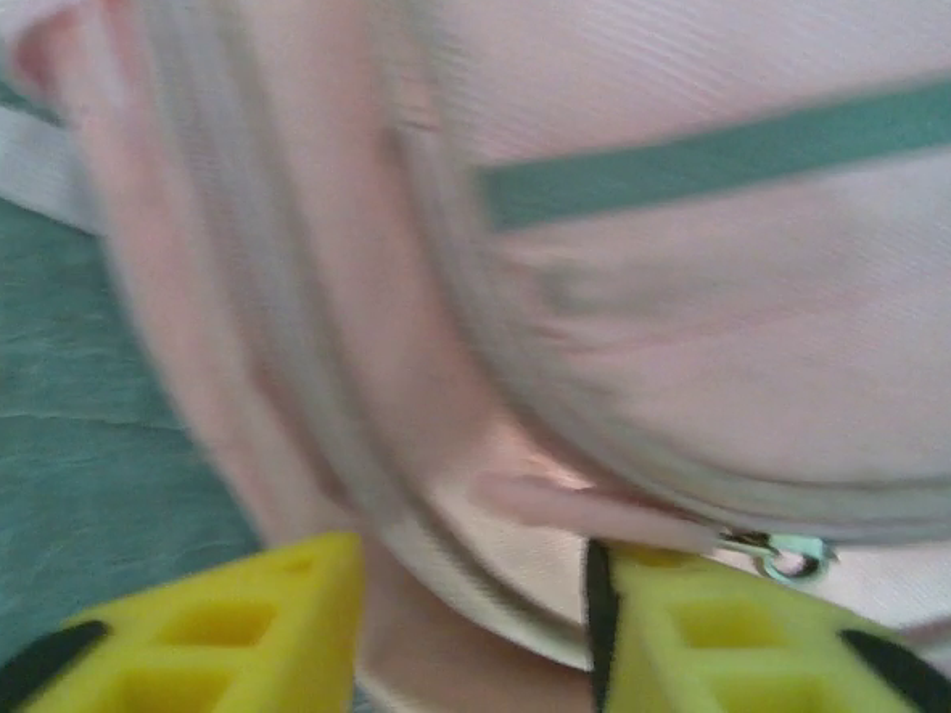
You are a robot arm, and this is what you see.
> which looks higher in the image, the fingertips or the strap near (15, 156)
the strap near (15, 156)
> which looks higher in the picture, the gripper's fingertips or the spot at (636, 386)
the spot at (636, 386)
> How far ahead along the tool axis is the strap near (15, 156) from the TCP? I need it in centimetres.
approximately 10.9 cm
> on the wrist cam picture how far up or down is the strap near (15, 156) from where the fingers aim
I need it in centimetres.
up: 3.9 cm
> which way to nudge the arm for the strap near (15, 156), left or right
left
